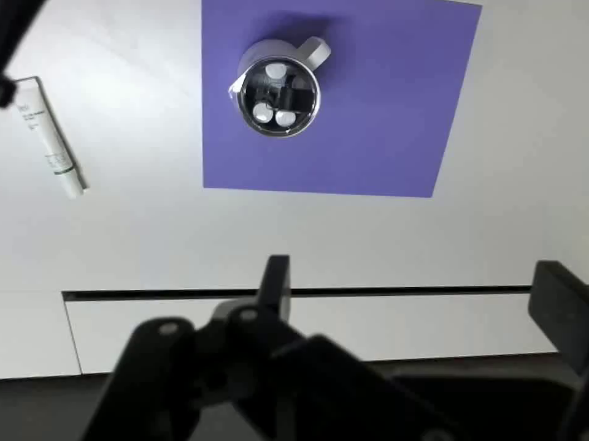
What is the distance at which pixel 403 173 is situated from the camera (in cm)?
62.8

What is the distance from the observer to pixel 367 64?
547mm

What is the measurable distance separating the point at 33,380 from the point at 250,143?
0.550 meters

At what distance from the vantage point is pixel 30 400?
2.494 feet

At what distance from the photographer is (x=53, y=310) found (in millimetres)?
694

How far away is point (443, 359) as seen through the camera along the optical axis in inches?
33.43

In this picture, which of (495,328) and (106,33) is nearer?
(106,33)

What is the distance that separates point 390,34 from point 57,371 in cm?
71.8

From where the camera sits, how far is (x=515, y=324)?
2.688 ft

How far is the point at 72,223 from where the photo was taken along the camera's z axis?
2.043ft

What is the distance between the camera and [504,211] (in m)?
0.683

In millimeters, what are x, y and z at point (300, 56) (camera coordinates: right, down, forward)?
(8, -181, 497)

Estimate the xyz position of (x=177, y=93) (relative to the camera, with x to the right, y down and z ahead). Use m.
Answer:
(-0.137, -0.151, 0.547)

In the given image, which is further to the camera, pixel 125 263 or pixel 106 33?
pixel 125 263

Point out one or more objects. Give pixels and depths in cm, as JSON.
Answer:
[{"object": "handle", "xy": [316, 53], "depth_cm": 45.9}]

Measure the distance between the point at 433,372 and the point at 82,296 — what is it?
635mm

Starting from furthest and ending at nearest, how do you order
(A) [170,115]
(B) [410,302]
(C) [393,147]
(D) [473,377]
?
(B) [410,302], (C) [393,147], (A) [170,115], (D) [473,377]

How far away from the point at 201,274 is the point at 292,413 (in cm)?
60.6
